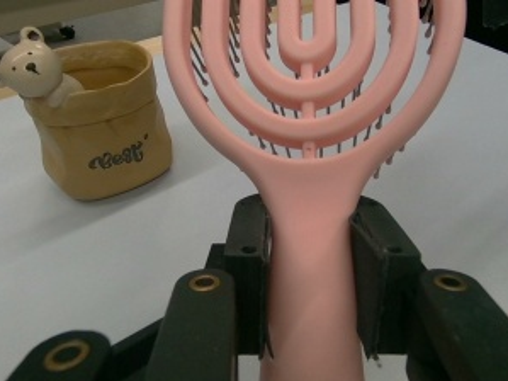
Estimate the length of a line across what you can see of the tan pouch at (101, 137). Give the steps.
True span ≈ 10.0 cm
Opposite edges: (79, 44), (115, 195)
Apparent span = √((115 - 79)² + (195 - 44)²) = 155 px
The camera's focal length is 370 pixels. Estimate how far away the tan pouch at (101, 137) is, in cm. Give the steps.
Depth = focal length × true span / apparent span = 370 × 10.0 / 155 = 23.9 cm
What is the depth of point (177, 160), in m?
0.278
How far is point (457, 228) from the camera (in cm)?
23.4
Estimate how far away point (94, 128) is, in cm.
21.1
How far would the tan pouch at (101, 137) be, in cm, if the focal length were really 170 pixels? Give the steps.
Depth = focal length × true span / apparent span = 170 × 10.0 / 155 = 11.0 cm
